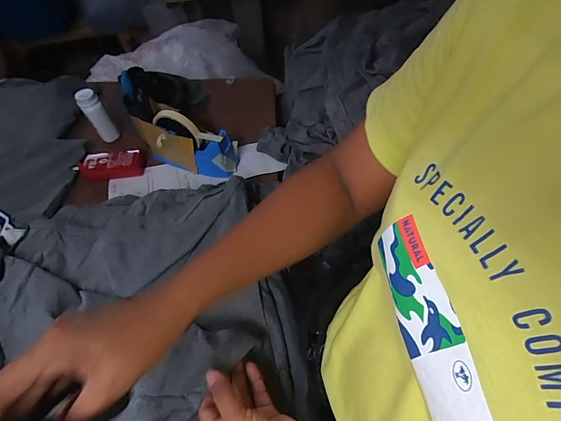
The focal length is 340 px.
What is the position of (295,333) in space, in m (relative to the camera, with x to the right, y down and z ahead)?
(0.019, 0.152, 0.417)

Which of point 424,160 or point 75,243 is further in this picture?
point 75,243

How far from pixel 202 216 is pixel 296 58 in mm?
472

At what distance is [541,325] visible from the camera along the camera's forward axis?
0.468 ft

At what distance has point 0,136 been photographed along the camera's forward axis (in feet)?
2.18

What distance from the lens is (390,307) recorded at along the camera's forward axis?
10.13 inches

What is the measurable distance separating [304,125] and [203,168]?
7.60 inches

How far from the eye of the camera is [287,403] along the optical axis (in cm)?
37.7

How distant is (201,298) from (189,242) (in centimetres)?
18.8

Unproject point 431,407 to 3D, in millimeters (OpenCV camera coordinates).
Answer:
(80, 104, 177)

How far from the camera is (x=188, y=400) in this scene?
1.105 feet

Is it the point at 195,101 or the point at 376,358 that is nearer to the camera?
the point at 376,358

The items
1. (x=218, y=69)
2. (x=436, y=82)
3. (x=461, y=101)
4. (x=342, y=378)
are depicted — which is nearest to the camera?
(x=461, y=101)

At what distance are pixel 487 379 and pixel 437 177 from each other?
10.6 centimetres

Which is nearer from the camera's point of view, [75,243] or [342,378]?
[342,378]

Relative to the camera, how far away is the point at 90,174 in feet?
1.94

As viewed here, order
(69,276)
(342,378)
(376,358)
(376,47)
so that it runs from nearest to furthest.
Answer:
(376,358), (342,378), (69,276), (376,47)

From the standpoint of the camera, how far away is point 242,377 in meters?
0.35

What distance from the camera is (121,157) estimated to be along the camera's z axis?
603mm

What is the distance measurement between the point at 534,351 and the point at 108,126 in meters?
0.69

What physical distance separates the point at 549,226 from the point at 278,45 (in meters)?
1.57

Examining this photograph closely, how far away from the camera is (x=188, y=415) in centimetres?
32.6

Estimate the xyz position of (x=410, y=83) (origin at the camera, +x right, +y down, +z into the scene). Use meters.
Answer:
(0.097, -0.095, 0.251)
